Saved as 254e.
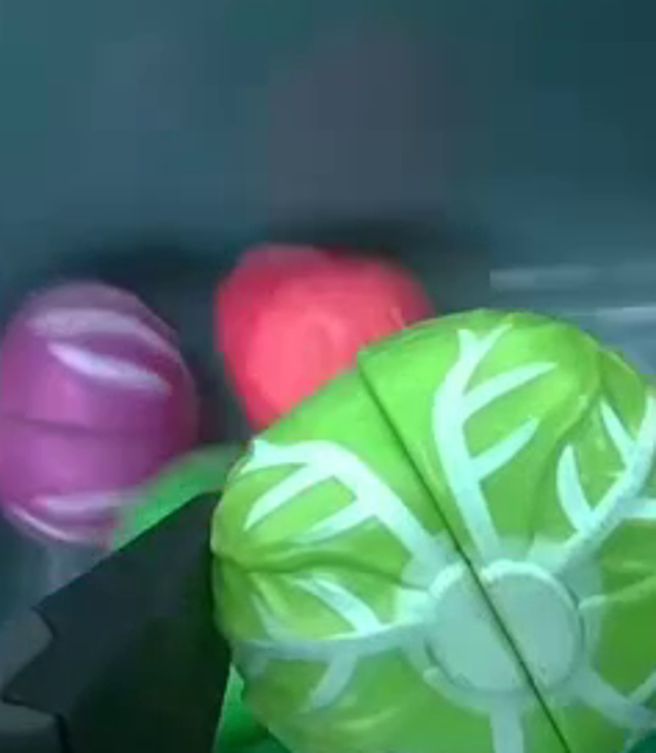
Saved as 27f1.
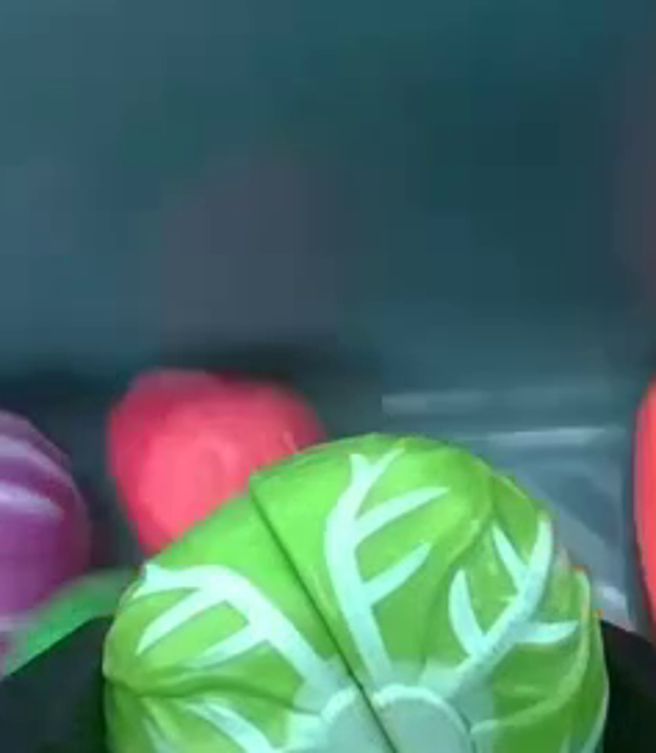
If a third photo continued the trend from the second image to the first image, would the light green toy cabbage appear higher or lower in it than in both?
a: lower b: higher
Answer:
b: higher
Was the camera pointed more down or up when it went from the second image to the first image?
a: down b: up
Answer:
a: down
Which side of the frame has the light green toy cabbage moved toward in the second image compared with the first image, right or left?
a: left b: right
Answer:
a: left
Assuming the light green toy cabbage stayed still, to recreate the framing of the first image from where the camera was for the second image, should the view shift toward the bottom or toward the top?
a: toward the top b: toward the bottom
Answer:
b: toward the bottom
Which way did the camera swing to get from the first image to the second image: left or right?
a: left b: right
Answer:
b: right
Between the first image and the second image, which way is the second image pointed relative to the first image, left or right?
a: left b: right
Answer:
b: right
